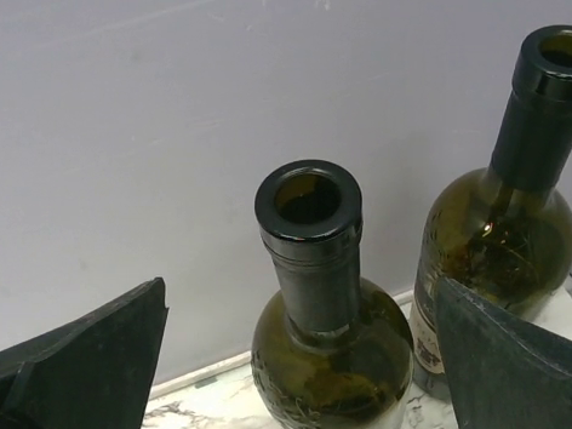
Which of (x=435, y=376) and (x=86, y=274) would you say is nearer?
(x=86, y=274)

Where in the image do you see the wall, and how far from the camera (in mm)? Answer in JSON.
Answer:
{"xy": [107, 116], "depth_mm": 215}

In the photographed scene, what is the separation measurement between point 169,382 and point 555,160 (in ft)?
1.137

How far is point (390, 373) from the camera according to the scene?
0.641 ft

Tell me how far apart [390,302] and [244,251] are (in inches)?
5.23

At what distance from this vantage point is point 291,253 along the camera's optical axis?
0.128 meters

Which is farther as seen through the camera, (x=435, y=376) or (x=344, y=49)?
(x=435, y=376)

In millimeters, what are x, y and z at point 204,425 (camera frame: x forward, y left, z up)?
(380, 65, -170)

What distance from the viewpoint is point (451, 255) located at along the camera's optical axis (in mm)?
228

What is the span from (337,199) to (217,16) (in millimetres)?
108

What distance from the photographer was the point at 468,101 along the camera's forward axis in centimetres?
27.5

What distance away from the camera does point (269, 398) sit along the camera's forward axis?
8.01 inches

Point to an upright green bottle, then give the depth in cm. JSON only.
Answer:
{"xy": [331, 383], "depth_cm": 18.6}

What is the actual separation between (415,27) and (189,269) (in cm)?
19.8

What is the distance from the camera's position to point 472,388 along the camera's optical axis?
0.107m

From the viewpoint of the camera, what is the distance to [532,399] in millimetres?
77

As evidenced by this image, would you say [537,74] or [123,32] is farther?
[123,32]

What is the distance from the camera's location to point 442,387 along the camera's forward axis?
1.112 feet

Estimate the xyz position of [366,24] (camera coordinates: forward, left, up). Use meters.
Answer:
(0.218, -0.037, 0.087)
